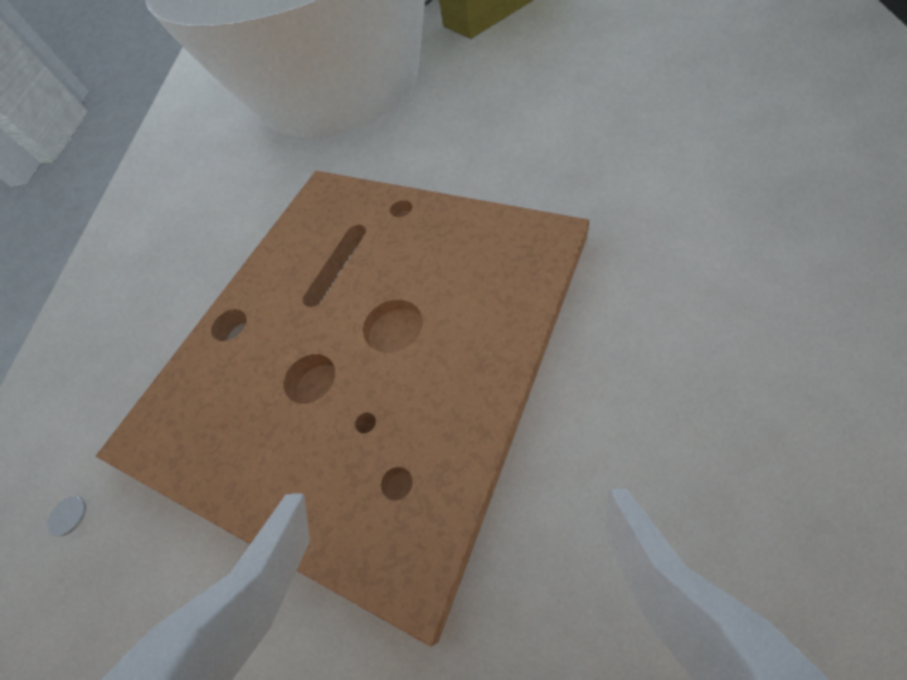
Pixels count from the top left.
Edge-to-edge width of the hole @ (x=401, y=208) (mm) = 14
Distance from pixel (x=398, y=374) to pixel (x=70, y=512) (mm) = 177
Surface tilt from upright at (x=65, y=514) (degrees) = 90
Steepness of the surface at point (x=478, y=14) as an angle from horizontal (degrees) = 90
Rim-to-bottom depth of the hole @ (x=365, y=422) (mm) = 13
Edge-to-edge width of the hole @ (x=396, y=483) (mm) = 14
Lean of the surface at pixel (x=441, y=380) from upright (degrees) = 90
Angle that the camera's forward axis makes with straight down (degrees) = 31
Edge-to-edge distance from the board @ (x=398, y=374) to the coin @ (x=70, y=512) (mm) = 21
